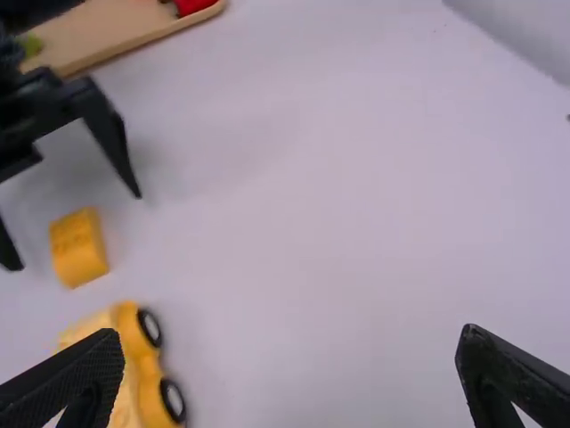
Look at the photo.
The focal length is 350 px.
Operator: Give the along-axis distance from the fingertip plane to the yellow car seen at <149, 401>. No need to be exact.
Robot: About 6 cm, forward only.
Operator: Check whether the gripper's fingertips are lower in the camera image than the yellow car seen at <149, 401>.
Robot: No.
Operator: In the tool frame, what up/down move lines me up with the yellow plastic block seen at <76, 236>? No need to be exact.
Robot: You'd move 5 cm down.
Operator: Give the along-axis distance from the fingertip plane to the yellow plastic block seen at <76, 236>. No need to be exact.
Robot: About 15 cm, forward only.
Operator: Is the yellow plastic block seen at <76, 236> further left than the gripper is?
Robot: yes
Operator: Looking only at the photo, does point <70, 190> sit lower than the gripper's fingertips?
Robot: No.
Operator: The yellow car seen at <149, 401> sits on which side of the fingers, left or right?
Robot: left
